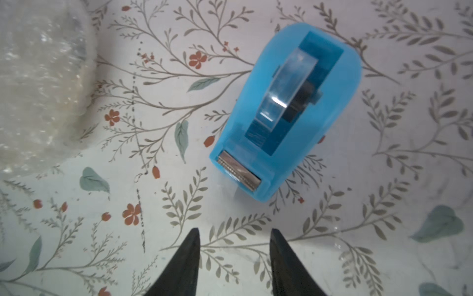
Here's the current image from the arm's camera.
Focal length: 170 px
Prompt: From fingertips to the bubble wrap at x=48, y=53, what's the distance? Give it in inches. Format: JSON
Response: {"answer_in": 6.9}

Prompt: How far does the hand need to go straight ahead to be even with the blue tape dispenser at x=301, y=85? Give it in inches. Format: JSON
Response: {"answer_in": 0.7}

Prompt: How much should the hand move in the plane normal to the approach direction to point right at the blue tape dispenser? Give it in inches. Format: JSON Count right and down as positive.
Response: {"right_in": 1.2, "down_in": -3.0}

